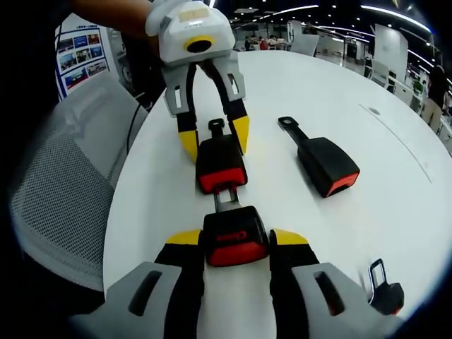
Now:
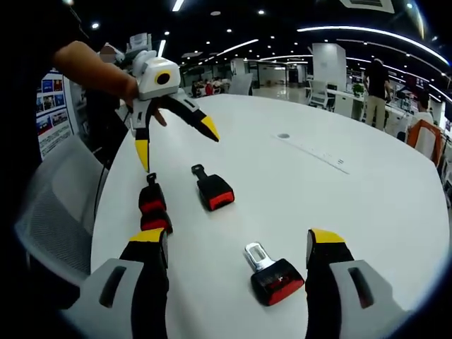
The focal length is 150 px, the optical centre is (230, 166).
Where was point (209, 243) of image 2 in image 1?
[321, 255]
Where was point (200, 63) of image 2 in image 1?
[254, 20]
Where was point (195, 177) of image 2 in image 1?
[288, 135]
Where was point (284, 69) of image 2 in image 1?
[343, 42]
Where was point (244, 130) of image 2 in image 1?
[328, 89]
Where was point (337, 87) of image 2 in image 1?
[396, 76]
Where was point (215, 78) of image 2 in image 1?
[270, 36]
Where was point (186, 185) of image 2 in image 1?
[273, 141]
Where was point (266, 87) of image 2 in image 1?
[323, 55]
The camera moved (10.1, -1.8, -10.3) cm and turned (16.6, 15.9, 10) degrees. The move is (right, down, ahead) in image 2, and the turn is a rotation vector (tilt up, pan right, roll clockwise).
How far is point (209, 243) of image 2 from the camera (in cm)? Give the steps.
In image 1: (321, 255)
Lens distortion: too large to triangulate
Depth by eye: about 19.6 cm
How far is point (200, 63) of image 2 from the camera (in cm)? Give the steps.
In image 1: (254, 20)
Lens distortion: too large to triangulate
Depth by eye: about 557.4 cm
